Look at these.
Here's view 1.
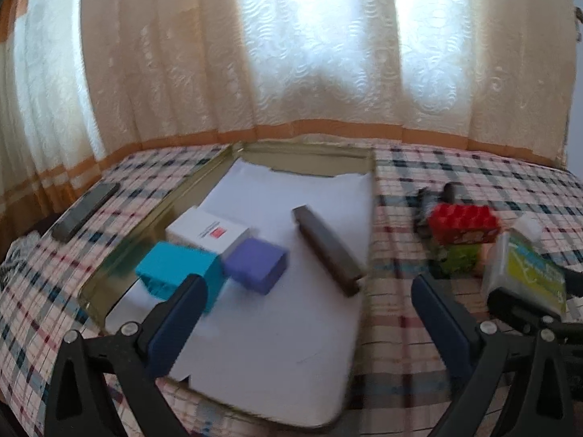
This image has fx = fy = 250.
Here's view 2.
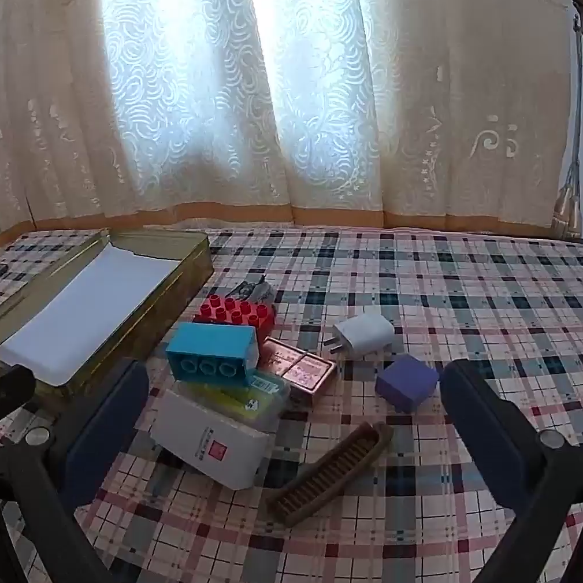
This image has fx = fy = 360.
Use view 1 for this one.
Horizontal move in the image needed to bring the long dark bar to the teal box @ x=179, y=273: left.
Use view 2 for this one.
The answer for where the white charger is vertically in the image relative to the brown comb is up.
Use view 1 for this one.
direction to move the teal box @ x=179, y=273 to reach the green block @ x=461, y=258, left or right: right
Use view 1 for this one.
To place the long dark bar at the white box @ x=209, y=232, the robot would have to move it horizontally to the left in the image.
